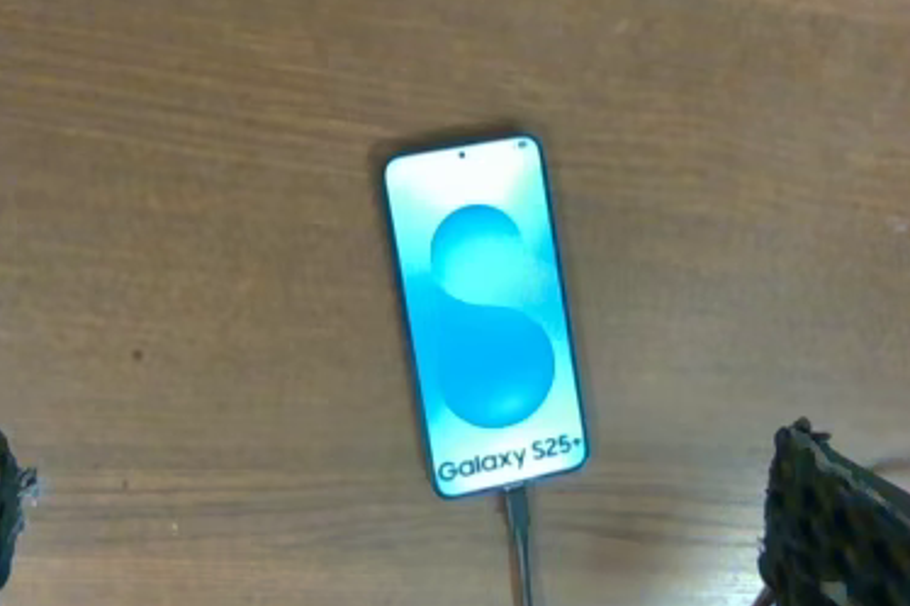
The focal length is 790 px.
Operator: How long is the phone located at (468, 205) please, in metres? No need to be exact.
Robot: 0.16 m
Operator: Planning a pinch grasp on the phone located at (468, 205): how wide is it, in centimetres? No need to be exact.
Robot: 7 cm
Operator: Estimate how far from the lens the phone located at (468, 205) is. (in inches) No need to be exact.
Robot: 14 in
